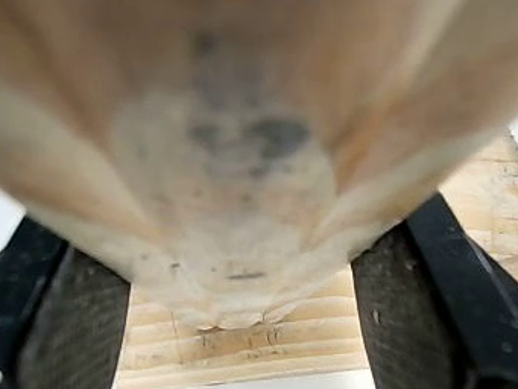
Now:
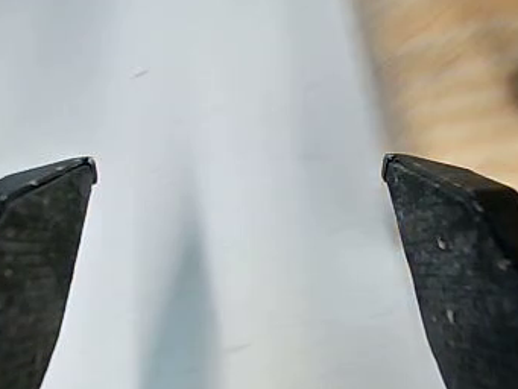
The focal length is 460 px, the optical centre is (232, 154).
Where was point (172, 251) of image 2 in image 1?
hidden
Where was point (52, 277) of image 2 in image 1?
on the gripper
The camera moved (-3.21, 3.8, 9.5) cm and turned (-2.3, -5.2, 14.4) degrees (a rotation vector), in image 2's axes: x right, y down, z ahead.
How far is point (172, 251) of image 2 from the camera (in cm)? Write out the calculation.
Match in image 1: hidden, so can't triangulate
Estimated depth ≈ 14.5 cm
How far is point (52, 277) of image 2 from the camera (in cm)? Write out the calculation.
Match in image 1: it moves with the camera, so can't triangulate
Estimated depth ≈ 8.0 cm
